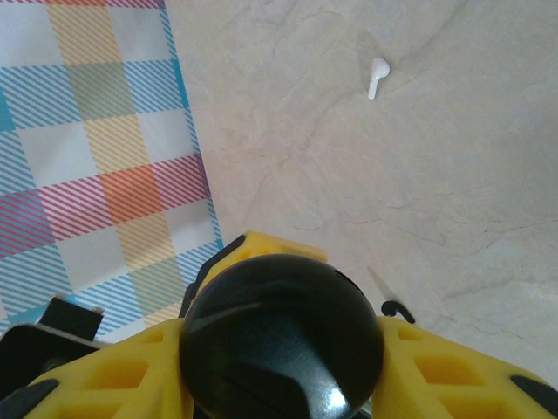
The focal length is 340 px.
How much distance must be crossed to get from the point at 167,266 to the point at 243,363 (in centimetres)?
59.6

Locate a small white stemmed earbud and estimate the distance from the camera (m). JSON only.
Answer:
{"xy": [377, 77], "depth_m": 0.272}

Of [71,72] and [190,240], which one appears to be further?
[190,240]

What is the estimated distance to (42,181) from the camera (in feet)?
1.696

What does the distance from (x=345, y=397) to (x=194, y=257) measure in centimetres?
61.7

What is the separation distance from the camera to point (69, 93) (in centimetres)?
53.3

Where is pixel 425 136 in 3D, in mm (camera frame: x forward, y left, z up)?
(262, -116, 57)

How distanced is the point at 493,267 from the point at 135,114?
56.7 centimetres

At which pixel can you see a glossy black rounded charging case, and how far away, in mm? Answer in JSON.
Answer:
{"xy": [279, 336], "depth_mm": 74}

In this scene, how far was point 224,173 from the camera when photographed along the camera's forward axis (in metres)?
0.549

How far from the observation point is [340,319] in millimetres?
75

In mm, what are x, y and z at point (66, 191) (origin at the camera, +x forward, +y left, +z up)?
(536, 329, 30)

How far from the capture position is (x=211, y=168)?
0.583 meters

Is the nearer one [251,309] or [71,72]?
[251,309]

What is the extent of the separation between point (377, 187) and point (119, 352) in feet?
0.904

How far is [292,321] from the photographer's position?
0.243ft

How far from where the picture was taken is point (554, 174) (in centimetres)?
20.3

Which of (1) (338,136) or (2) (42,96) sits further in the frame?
(2) (42,96)

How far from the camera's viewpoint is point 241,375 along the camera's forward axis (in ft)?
0.242

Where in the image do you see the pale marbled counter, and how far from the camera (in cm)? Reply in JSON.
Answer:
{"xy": [453, 175], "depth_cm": 25.2}
